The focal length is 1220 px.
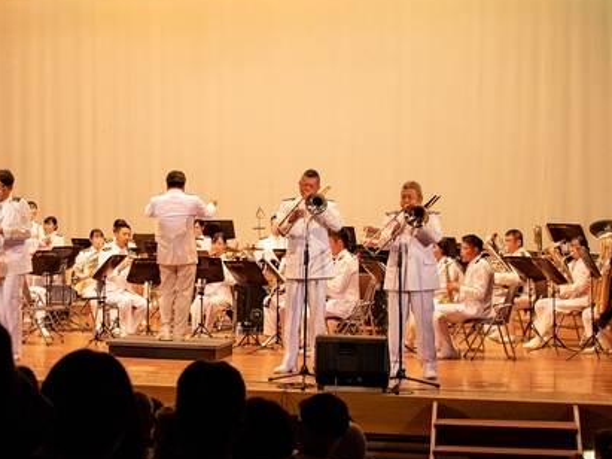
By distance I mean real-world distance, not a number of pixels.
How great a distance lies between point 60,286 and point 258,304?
2.23 meters

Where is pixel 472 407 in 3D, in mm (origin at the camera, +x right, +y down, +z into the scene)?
(1057, 1139, 7949)

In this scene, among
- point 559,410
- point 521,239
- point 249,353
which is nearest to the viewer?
point 559,410

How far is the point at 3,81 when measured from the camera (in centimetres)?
1642

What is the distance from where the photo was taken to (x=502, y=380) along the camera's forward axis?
9.01 meters

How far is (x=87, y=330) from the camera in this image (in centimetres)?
1400

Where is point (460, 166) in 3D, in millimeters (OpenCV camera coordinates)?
(1945, -804, 15768)

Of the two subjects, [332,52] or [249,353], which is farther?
[332,52]

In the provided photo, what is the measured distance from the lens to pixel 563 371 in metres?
9.79

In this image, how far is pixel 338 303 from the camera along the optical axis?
11.2 m

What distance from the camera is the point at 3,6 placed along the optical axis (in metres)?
16.4

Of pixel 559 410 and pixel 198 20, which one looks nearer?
pixel 559 410

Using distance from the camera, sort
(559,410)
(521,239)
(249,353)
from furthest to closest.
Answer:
(521,239), (249,353), (559,410)

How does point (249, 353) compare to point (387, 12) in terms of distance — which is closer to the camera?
point (249, 353)

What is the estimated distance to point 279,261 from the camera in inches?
463

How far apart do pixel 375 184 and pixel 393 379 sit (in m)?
6.93

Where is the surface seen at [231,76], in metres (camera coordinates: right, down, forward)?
(-0.99, -2.02, 16.05)

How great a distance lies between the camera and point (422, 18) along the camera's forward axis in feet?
51.9

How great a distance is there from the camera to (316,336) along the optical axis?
8.47m

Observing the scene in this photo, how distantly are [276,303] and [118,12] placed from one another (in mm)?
5784

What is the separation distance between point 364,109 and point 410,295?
694cm

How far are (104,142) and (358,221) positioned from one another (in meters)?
3.59

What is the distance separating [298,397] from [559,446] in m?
1.67
